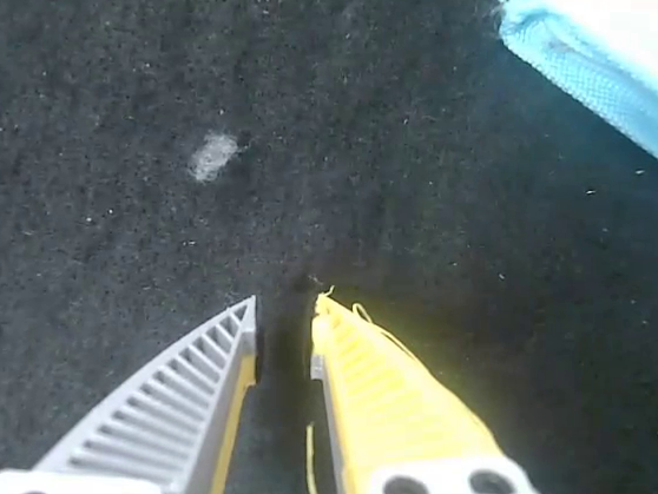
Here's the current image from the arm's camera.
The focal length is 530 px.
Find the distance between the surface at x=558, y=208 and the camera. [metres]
roughly 0.134 m
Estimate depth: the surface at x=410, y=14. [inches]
roughly 5.5 in
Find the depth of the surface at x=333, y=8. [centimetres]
roughly 14.0 cm
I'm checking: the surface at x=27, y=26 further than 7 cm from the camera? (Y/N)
Y
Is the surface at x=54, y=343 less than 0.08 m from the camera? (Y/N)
N
